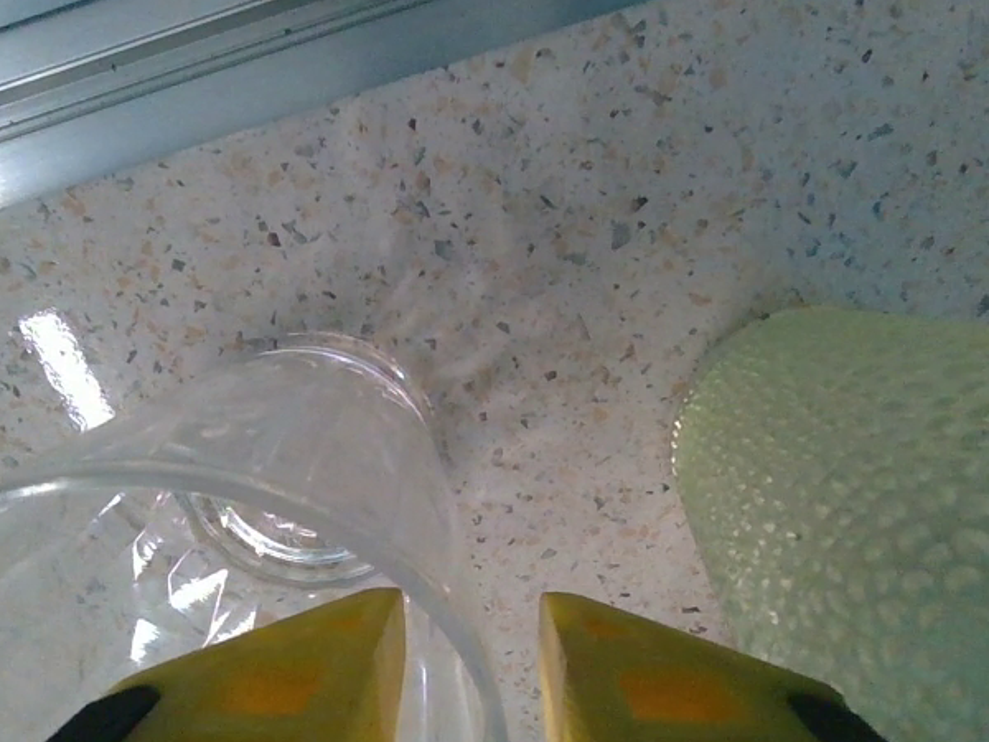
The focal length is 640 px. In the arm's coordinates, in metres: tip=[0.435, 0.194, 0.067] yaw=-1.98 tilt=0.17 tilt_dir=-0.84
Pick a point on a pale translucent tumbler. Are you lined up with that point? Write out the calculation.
Pale translucent tumbler: at (162, 521)
Spot straight below the gripper: (453, 466)
Offset right in the picture ≈ -0.067 m
Offset up in the picture ≈ -0.013 m
Picture right, in the arm's axes = (cos(yaw), sin(yaw)) = (cos(-1.98), sin(-1.98)) = (-0.398, -0.917)
Picture up, in the arm's axes = (-sin(yaw), cos(yaw)) = (0.917, -0.398)
Move = offset right × picture right + offset up × picture up = -0.067 × (-0.398, -0.917) + (-0.013) × (0.917, -0.398) = (0.015, 0.067) m
Goal = tip + move = (0.435, 0.194) + (0.015, 0.067) = (0.450, 0.261) m
Length of the move = √(0.015² + 0.067²) = 0.069 m
Lined up (within 0.02 m)? 0.069 ≥ 0.02, so no
